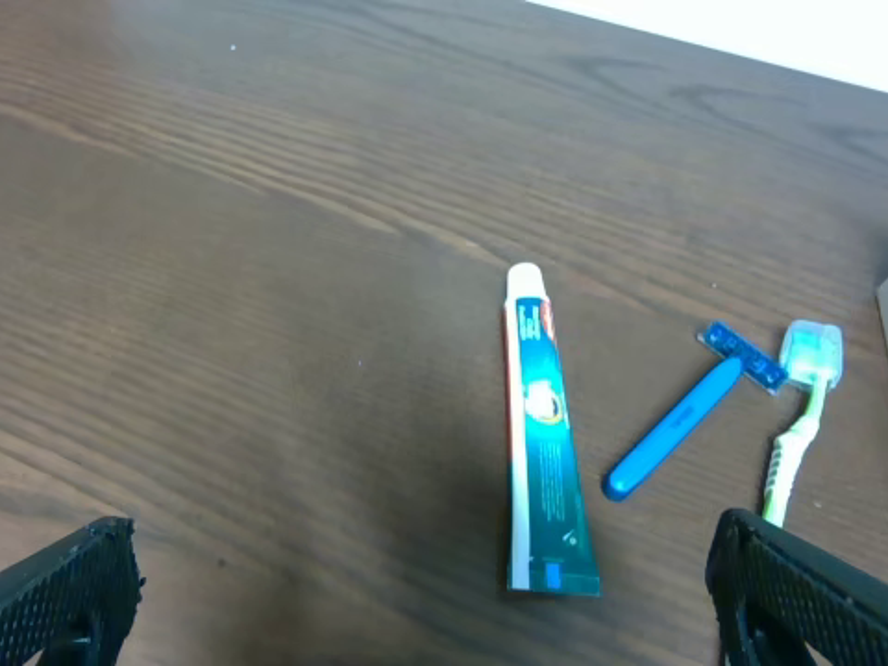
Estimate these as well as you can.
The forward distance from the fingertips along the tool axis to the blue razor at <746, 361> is seventeen centimetres.
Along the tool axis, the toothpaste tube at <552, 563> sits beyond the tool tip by eight centimetres.
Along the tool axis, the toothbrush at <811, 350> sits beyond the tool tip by eighteen centimetres.
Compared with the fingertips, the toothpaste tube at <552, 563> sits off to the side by five centimetres right.
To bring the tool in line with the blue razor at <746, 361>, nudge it right.
